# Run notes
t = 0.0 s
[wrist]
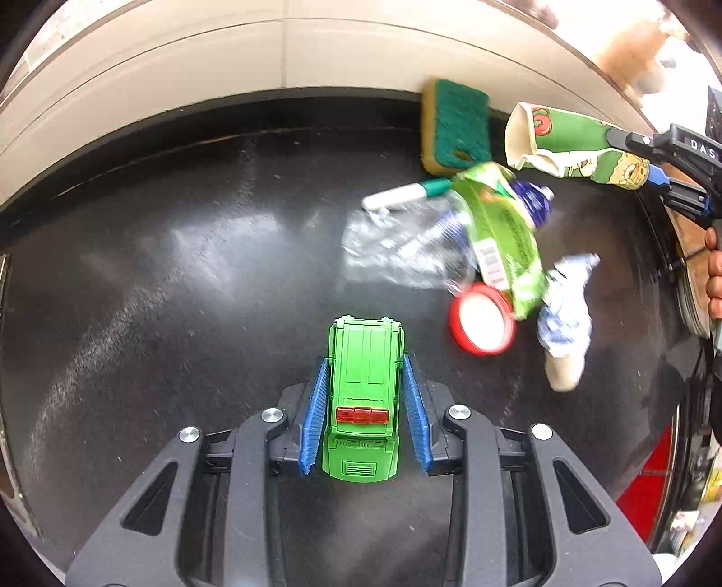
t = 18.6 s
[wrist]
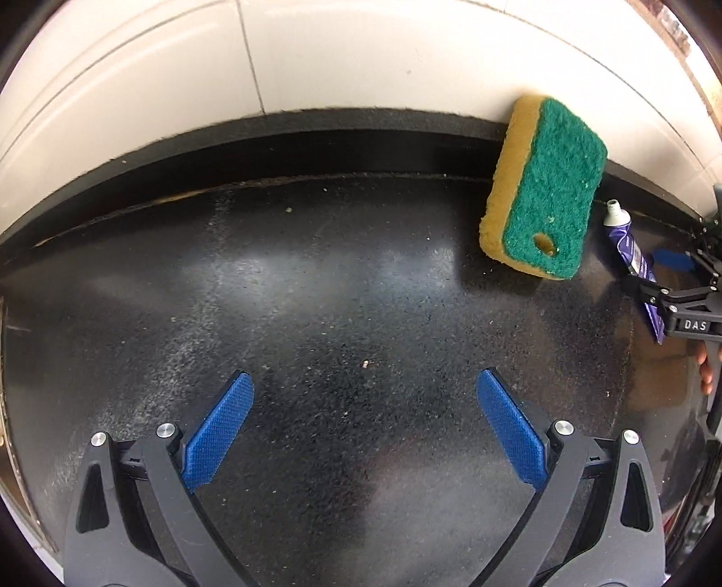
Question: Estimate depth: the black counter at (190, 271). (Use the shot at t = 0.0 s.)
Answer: about 7.1 in

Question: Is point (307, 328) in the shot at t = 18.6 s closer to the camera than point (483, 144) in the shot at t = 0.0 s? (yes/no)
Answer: yes

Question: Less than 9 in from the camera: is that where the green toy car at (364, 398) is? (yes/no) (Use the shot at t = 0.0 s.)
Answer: yes

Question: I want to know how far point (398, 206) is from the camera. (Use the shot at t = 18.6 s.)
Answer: about 5.8 in

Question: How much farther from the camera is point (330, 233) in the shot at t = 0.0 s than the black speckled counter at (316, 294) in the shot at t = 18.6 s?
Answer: 2.9 in

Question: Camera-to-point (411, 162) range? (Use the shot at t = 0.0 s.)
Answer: about 9.6 in

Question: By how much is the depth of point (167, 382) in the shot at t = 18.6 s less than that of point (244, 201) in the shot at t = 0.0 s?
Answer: 3.4 in

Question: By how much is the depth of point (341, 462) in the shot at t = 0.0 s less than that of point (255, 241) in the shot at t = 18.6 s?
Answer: 1.2 in

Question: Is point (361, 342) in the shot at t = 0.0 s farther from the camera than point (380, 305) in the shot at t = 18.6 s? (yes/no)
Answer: no

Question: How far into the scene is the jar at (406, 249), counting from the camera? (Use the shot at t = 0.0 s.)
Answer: about 8.4 in

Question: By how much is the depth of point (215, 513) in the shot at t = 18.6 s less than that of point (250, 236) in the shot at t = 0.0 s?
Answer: 3.8 in

